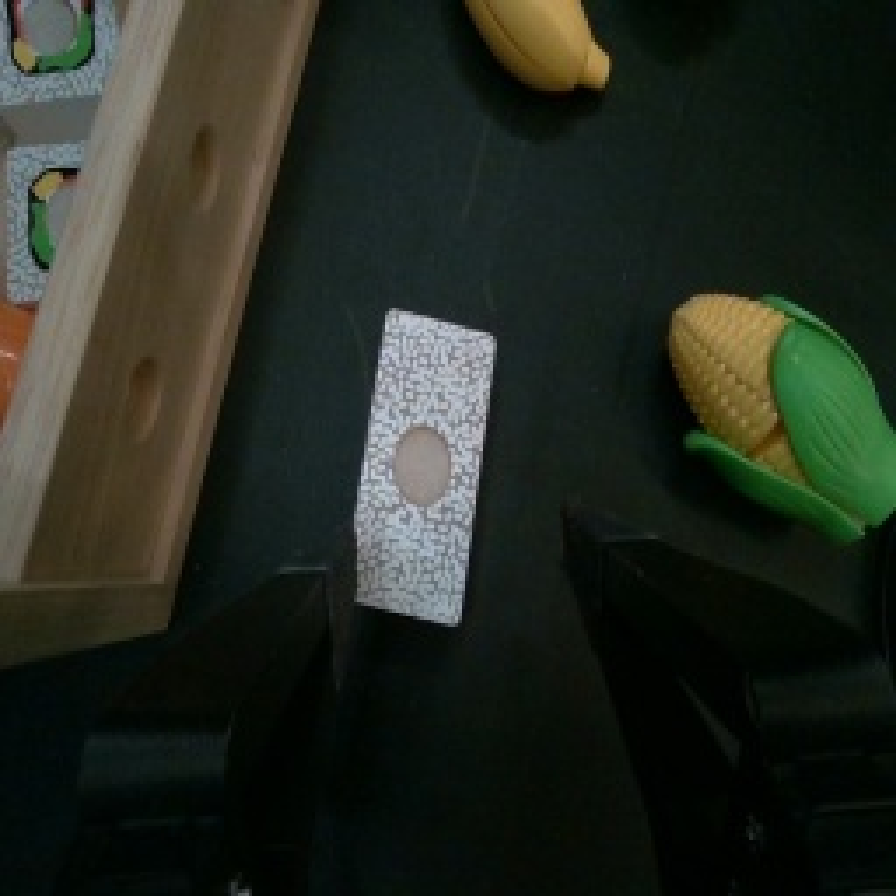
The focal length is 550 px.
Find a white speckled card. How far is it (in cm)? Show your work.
Pixel: (421, 467)
Opposite edges: (366, 460), (477, 475)
Apparent size = √((477 - 366)² + (475 - 460)²) = 112 px
True size ≈ 3.6 cm
Depth = focal length · true size / apparent size = 550 · 3.6 / 112 = 17.7 cm
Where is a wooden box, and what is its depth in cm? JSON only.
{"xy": [159, 320], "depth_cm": 15.0}
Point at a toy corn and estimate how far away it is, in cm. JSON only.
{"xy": [789, 404], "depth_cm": 16.5}
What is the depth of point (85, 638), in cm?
14.3
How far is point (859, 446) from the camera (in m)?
0.17
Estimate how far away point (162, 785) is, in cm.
6.9
